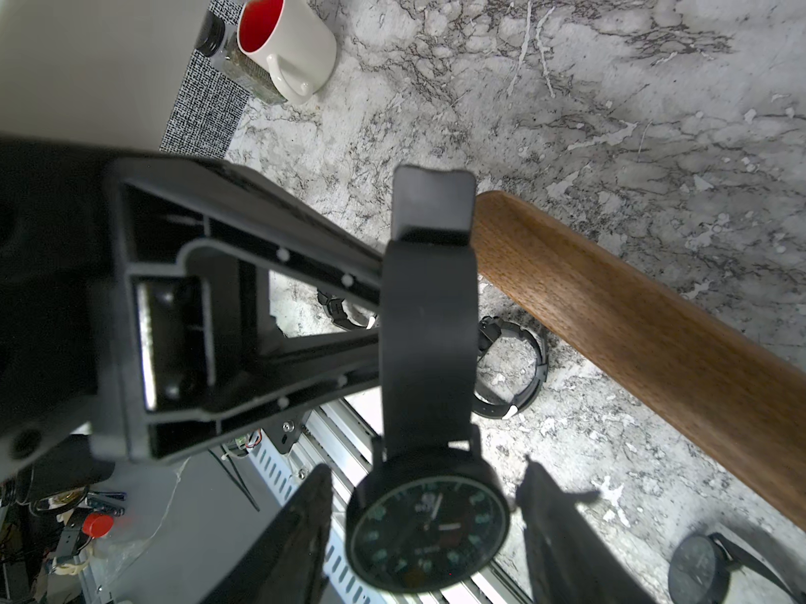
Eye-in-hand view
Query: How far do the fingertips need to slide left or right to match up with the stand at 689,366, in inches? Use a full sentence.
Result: I need to move sideways to line up with the stand at 689,366, and the move is 4.7 in right.
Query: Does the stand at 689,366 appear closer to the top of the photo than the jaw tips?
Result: Yes.
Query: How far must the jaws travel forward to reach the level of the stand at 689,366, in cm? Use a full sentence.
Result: The stand at 689,366 lies ahead of the gripper tips, along the gripper axis, by 6.3 cm.
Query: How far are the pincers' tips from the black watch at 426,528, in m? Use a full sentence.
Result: From the fingertips, the distance to the black watch at 426,528 comes to 0.015 m.
